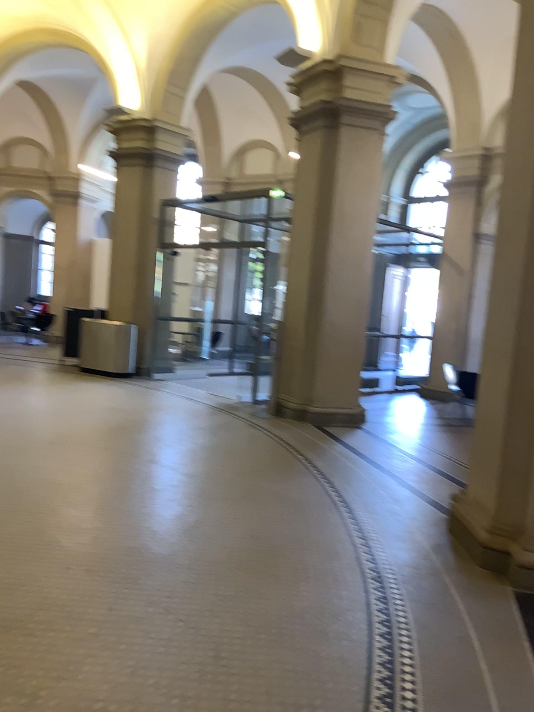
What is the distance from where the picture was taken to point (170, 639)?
8.65 ft

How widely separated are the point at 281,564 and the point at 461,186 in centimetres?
291

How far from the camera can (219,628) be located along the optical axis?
2756 millimetres

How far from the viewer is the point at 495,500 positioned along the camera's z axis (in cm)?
376

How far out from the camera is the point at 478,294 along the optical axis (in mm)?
4086

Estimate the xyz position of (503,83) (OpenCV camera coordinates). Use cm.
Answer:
(160, -178, 398)

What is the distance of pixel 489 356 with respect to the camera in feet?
12.3

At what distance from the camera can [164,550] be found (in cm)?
354

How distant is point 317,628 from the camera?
9.26ft

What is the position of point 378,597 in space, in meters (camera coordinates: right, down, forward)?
(0.61, 1.35, 3.18)

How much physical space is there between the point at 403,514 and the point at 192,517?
5.21ft

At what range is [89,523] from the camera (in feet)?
12.6

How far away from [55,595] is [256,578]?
1046 mm

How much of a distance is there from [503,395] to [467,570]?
1.09 metres

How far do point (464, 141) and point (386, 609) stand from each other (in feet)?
10.3

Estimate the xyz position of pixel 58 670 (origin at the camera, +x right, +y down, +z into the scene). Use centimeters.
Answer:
(-83, 129, 237)

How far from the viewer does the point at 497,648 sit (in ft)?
9.18
